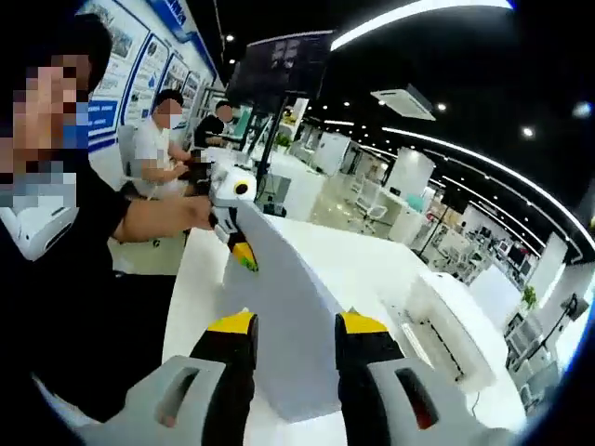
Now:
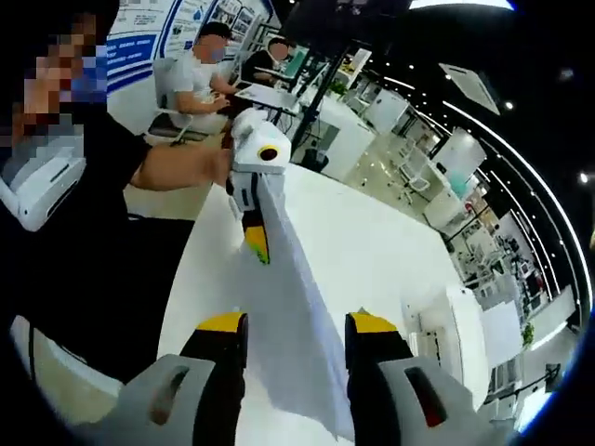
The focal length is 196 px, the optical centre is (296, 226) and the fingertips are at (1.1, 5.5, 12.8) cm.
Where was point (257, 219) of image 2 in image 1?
[242, 239]
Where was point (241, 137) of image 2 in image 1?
[218, 180]
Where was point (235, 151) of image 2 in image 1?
[215, 190]
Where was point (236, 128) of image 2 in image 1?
[213, 174]
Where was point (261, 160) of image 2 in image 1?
[236, 194]
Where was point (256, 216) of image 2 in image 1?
[240, 236]
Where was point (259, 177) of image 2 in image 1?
[237, 209]
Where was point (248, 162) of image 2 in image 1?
[226, 197]
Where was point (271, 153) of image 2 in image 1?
[243, 188]
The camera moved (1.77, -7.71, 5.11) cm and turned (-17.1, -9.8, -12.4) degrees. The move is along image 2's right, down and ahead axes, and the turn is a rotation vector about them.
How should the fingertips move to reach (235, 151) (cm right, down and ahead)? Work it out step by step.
Same point in image 1: (215, 190)
Lens distortion: small
Corrected for the turn = (215, 190) rotated by (17.1, 9.8, 12.4) degrees = (262, 113)
Parallax in y = 113 - 151 = -38 px
Pixels from centre = 113 - 226 = -113 px
Depth = (focal length × move down - pixels from centre × move ahead) / parallax = (196 × (-7.71) - (-113) × 5.11) / (-38) = (-1511.16 - (-577.43)) / (-38) = -933.73 / (-38) = 24.6 cm
Right of the camera ≈ -8.3 cm
Down from the camera ≈ -10.2 cm
From the fingertips = (right, down, depth) - fingertips = (-8.3, -10.2, 24.6) - (1.1, 5.5, 12.8) = (-9.4, -15.7, 11.8) cm
Between the fingers? no
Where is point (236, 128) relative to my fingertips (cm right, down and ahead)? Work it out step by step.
Same point in image 1: (213, 174)
Lens distortion: too large to triangulate
Depth by eye ≈ 22.5 cm
Right of the camera ≈ -7.8 cm
Down from the camera ≈ -12.7 cm
From the fingertips = (right, down, depth) - fingertips = (-7.8, -12.7, 22.5) - (1.1, 5.5, 12.8) = (-8.9, -18.2, 9.7) cm
Between the fingers? no
